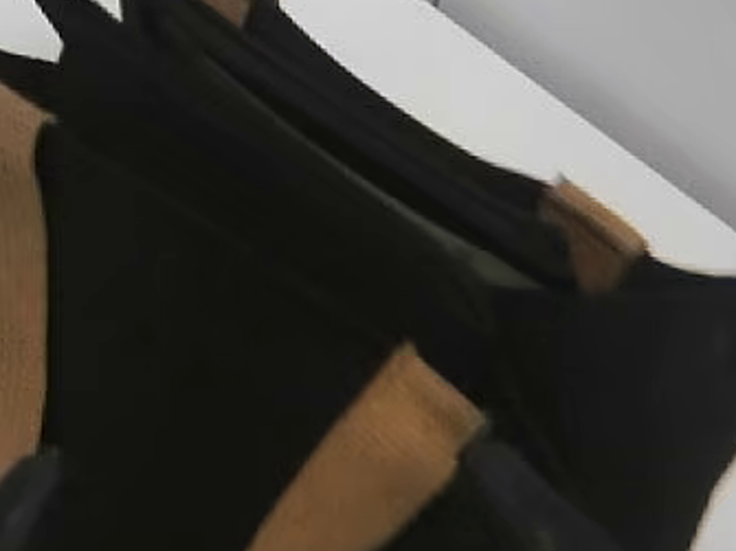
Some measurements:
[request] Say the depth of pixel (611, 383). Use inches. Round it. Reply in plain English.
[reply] From where the picture was taken, pixel (611, 383) is about 9 inches away.
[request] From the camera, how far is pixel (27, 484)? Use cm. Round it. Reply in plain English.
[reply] From where the picture was taken, pixel (27, 484) is about 10 centimetres away.
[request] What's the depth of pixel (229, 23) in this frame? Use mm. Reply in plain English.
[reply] Pixel (229, 23) is at a depth of 287 millimetres.
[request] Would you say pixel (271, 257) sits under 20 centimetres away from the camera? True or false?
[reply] False.
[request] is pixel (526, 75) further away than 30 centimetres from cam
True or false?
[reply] True.
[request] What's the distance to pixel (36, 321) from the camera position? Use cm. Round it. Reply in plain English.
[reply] Pixel (36, 321) appears at a camera distance of 28 centimetres.
